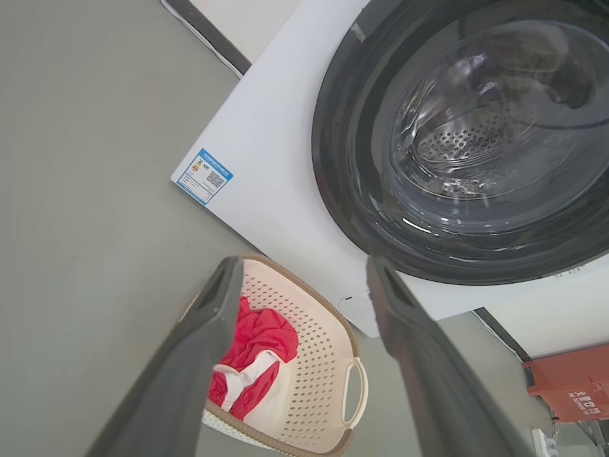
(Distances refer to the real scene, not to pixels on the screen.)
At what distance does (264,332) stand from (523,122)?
516 millimetres

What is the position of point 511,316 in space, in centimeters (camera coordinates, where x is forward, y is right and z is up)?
(140.5, 96.7, -41.1)

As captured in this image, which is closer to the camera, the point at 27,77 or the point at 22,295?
the point at 22,295

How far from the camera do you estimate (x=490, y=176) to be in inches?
19.65

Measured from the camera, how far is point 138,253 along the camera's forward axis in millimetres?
544

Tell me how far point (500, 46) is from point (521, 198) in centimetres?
24.4

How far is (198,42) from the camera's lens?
101.6 cm

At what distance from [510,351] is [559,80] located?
5.242 ft

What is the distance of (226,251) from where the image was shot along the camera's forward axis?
0.673 metres

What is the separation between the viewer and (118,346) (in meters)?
0.451

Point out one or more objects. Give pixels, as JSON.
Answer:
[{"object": "orange-red box", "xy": [603, 381]}]

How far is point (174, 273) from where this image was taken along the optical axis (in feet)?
1.868

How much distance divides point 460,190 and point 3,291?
2.246 ft

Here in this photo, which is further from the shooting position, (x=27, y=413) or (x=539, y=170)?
(x=539, y=170)

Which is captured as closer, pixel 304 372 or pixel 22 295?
pixel 22 295

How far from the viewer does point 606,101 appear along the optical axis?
367mm

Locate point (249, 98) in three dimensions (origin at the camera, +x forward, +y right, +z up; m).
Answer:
(0.496, -0.087, 0.205)

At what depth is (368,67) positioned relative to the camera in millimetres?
400
